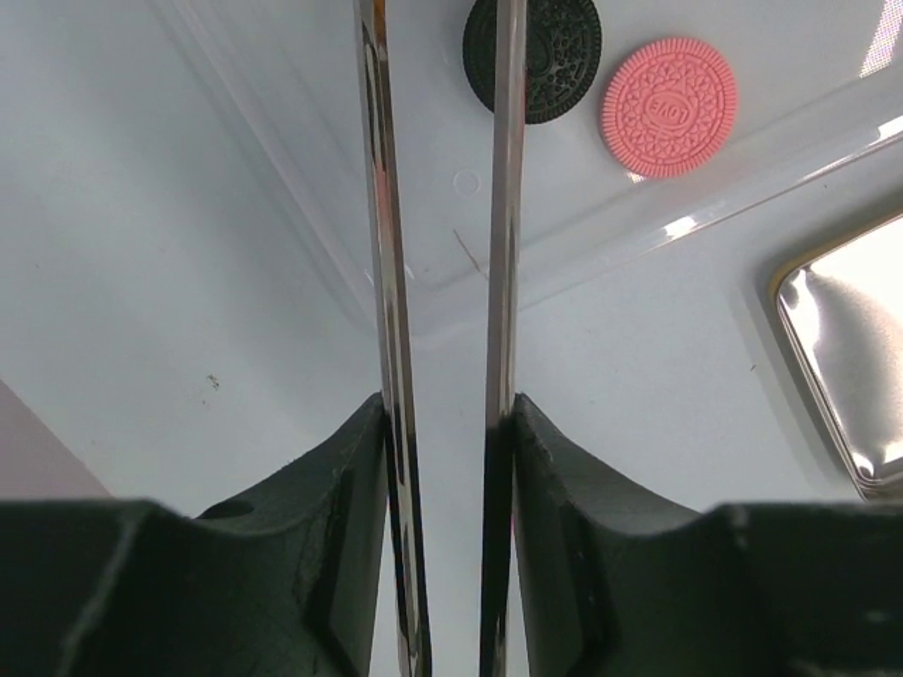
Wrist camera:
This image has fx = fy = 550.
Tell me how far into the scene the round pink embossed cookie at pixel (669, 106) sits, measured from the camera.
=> 18.4cm.
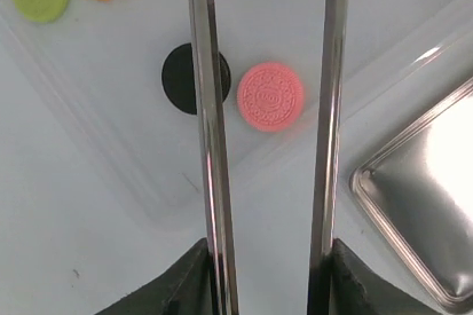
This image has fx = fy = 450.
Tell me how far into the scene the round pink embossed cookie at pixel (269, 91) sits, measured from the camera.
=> 28.8cm.
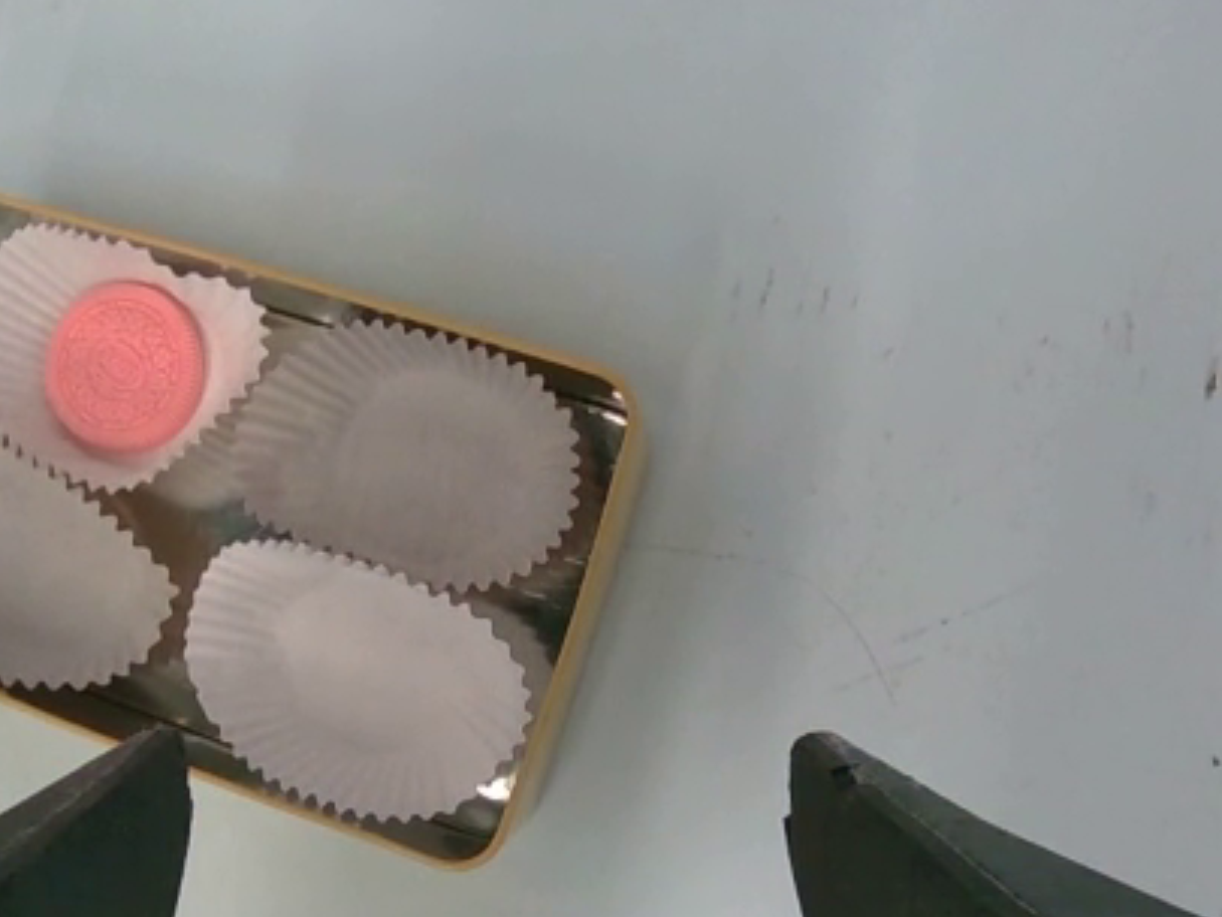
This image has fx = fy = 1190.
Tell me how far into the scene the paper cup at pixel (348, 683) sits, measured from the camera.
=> 28.8cm.
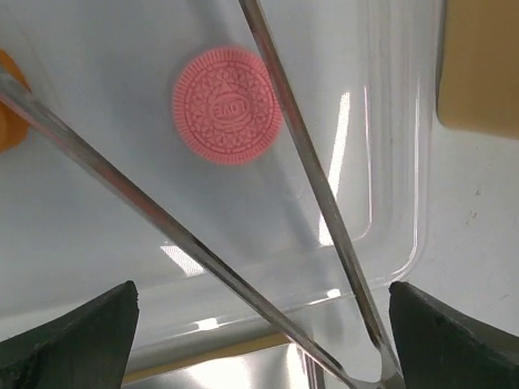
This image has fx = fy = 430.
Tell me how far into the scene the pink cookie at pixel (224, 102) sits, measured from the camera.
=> 17.2cm.
